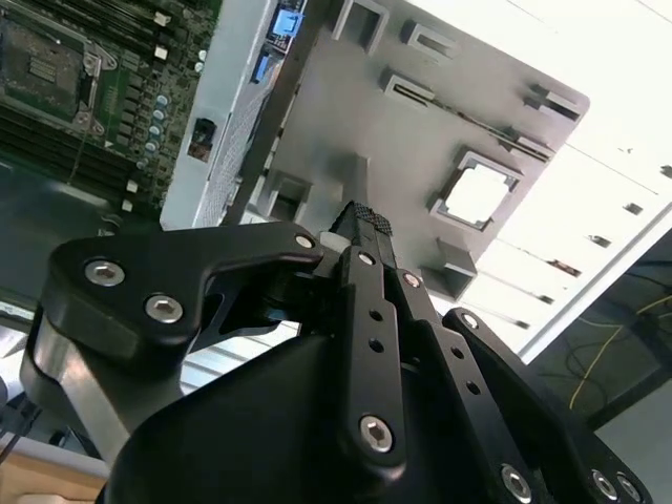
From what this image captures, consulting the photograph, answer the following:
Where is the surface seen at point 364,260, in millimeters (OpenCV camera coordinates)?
(9, 4, 124)

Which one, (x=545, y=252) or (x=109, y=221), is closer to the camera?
(x=109, y=221)

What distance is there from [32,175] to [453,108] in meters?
0.361

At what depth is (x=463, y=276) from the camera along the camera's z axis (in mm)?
381

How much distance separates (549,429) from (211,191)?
0.614 feet

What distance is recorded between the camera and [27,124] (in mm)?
338

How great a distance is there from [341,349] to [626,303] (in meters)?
1.634

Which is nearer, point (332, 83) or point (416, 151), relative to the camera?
point (332, 83)

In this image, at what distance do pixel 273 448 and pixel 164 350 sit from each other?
2.4cm

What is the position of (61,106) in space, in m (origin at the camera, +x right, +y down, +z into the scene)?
(-0.218, -0.114, 0.328)

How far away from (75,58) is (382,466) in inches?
14.34

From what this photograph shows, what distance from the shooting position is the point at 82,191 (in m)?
0.369

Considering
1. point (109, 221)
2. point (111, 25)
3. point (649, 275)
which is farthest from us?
point (649, 275)

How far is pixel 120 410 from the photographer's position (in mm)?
65

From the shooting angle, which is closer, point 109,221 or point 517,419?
point 517,419

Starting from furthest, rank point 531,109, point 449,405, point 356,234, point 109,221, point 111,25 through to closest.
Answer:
point 109,221, point 531,109, point 111,25, point 356,234, point 449,405

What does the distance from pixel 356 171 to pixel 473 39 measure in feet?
0.424

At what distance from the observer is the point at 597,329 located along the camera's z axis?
1474 millimetres

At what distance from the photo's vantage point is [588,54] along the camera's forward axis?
312 mm

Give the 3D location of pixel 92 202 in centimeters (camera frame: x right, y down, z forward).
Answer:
(-21.7, -4.2, 37.1)

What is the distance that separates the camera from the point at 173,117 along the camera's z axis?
333mm

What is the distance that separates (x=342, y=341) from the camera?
8.4 cm

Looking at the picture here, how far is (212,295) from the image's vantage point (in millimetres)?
95
